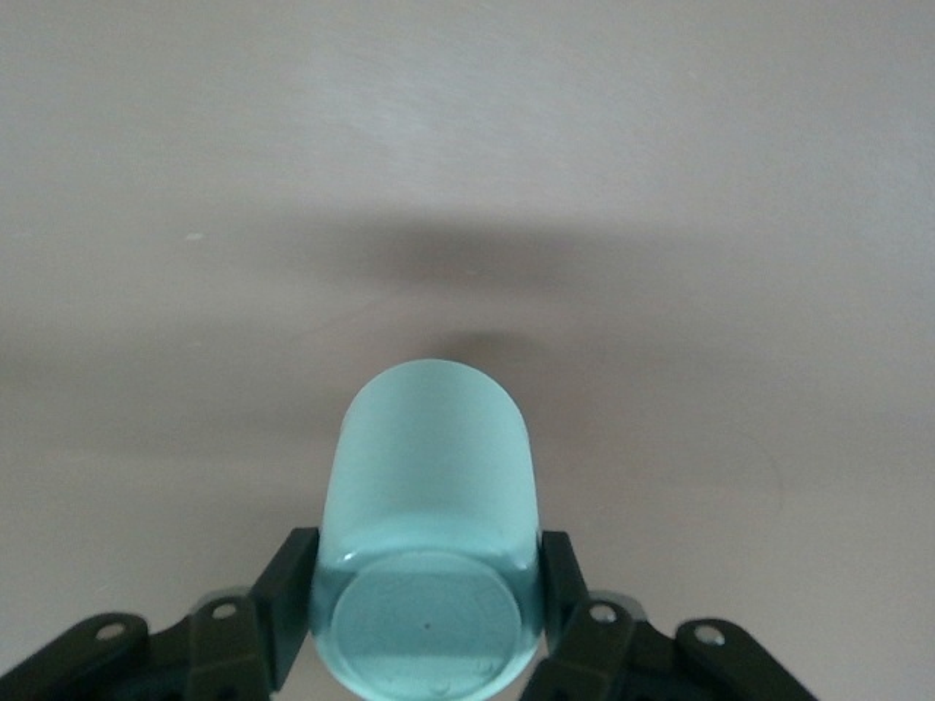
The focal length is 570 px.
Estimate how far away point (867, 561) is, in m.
0.345
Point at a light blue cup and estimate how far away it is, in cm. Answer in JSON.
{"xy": [427, 598], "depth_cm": 13.3}
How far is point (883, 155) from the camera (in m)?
0.277
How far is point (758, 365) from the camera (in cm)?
30.8
